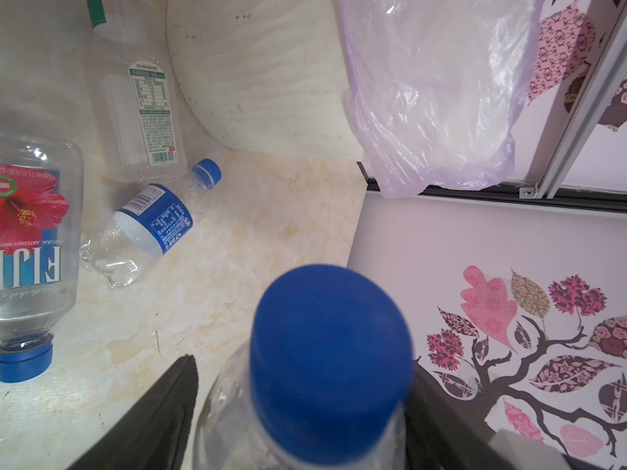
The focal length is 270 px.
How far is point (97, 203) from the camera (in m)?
0.250
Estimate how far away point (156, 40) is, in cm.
27.4
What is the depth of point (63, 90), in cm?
22.0
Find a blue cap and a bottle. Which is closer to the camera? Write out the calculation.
Blue cap: at (205, 169), depth ≈ 30.4 cm
Bottle: at (25, 173), depth ≈ 17.2 cm
Compare the depths: 17.2 < 30.4
Closer to the camera: bottle
